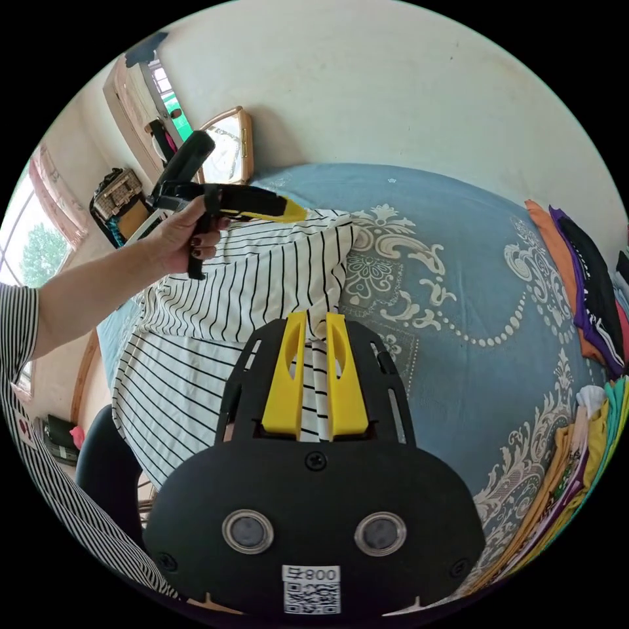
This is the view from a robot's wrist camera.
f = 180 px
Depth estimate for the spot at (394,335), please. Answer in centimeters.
Around 23.6 cm.
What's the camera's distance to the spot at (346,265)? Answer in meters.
That's 0.310 m.
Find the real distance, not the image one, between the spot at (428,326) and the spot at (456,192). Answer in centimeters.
Around 46.6 cm, point to point.
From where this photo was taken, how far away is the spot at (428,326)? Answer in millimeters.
230 mm.
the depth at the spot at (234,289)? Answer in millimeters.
Looks like 340 mm.
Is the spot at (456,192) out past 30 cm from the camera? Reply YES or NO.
YES.
